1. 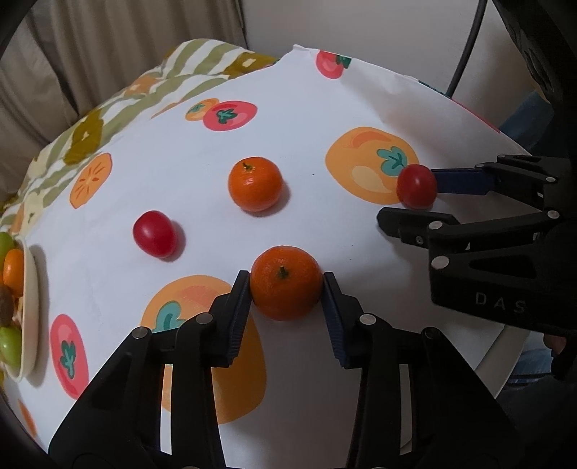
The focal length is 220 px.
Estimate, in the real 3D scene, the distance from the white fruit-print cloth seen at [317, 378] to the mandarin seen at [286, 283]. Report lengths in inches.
2.4 in
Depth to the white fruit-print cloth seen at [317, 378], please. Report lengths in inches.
3.9 in
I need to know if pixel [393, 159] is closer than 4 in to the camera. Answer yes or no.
no
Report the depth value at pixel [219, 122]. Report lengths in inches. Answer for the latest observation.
8.3 in
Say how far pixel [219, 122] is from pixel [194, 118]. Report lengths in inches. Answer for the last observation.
1.5 in
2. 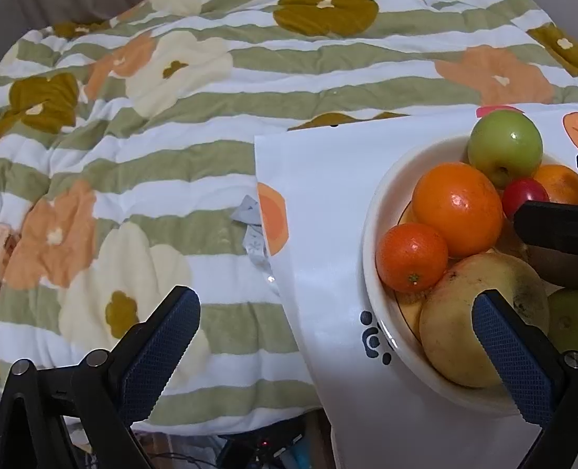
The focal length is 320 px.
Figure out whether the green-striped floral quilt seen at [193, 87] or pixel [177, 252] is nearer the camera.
pixel [177, 252]
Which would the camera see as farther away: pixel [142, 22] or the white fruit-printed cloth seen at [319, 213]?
pixel [142, 22]
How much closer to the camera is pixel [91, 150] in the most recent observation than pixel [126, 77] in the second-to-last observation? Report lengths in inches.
7.8 in
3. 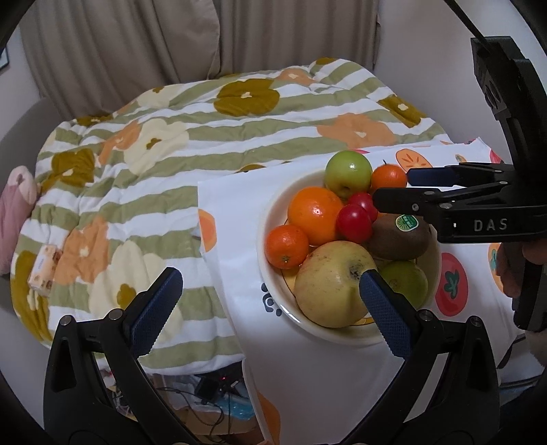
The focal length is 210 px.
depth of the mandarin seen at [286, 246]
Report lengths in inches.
6.5 in
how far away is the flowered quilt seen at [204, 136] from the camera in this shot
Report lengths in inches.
24.6 in
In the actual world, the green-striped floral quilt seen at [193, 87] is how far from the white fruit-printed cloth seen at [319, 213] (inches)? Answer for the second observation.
19.7 in
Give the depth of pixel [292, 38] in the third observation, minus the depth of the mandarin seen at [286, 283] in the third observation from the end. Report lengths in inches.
32.3 in
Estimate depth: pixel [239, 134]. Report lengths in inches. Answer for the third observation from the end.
7.8 in
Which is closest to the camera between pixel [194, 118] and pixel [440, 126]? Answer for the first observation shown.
pixel [440, 126]
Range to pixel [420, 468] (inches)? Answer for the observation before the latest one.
5.5 in
